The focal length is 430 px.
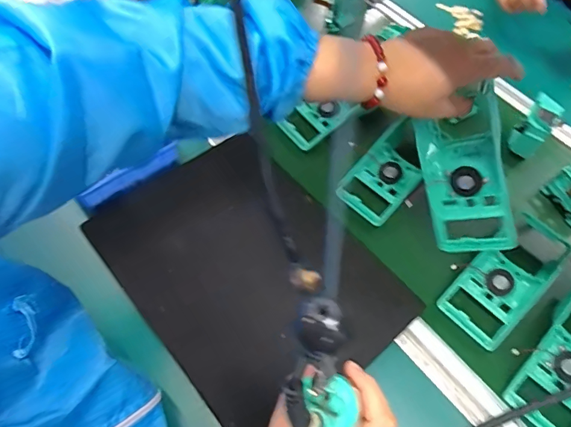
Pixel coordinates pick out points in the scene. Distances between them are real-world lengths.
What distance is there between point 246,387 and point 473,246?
0.289m

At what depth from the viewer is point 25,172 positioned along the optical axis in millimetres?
269

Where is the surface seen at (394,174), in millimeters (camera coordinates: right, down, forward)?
(154, -56, 599)

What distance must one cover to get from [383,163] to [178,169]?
0.285 meters

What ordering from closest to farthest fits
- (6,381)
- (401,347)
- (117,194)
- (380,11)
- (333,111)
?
(6,381), (401,347), (117,194), (333,111), (380,11)

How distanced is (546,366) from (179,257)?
0.441 m

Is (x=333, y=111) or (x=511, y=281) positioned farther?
(x=333, y=111)

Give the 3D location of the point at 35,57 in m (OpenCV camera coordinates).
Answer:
(-0.154, -0.096, 0.270)

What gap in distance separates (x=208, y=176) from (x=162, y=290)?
0.528 feet

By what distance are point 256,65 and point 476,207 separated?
28.4 centimetres

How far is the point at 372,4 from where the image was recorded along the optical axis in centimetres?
83.1

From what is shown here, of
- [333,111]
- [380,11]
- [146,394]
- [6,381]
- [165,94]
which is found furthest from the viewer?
[380,11]

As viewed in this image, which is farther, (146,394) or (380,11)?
(380,11)

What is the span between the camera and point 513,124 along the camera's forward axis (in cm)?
66.6

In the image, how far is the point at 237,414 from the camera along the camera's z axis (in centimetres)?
43.4

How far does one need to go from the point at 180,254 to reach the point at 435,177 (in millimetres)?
309

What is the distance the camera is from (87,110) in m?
0.289

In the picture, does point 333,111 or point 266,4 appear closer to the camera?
point 266,4

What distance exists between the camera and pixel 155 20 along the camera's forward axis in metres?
0.323

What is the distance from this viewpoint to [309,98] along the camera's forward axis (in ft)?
1.274

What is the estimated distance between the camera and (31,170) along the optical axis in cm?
27.1

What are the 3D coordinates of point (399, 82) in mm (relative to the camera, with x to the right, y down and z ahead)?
(103, -118, 380)

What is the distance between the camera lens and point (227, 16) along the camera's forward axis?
33.4 centimetres
